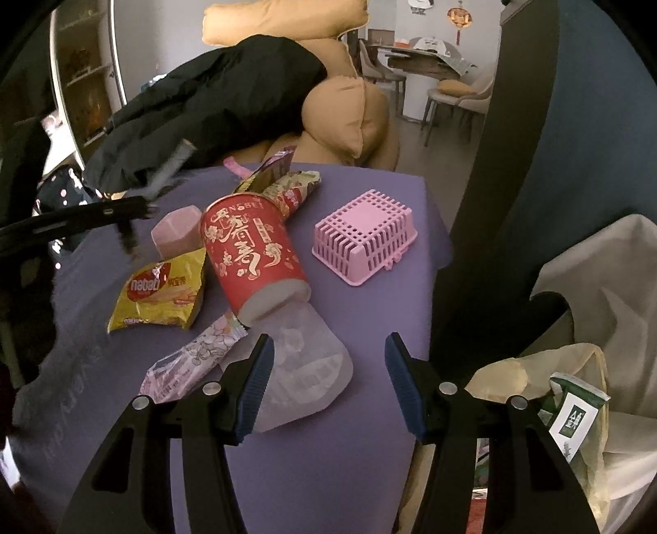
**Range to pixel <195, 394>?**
approximately 7.0 centimetres

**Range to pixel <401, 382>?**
approximately 9.0 centimetres

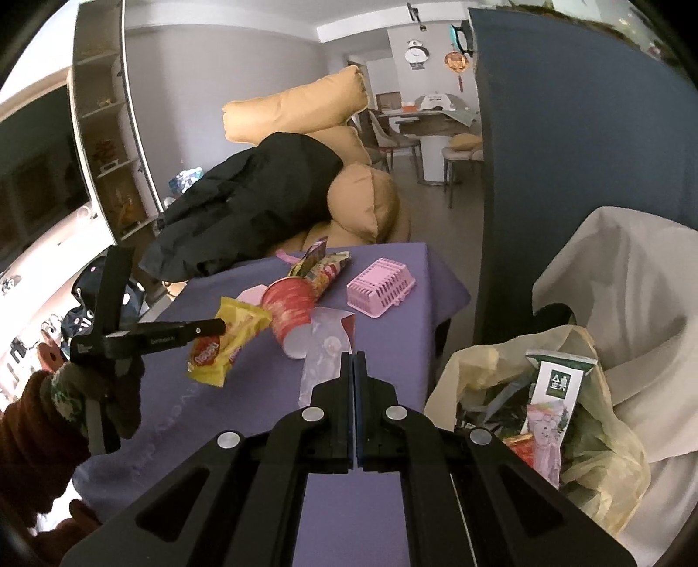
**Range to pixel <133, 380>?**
approximately 19.3 centimetres

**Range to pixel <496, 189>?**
approximately 31.5 centimetres

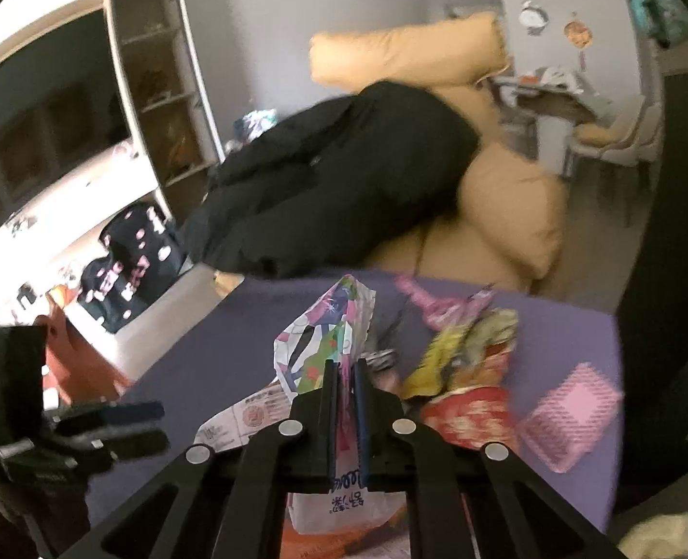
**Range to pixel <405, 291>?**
approximately 34.3 centimetres

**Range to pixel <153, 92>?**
approximately 125.7 centimetres

